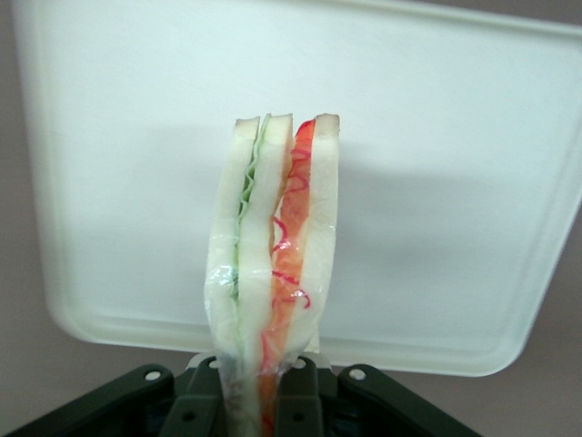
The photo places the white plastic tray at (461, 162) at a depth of 252mm.
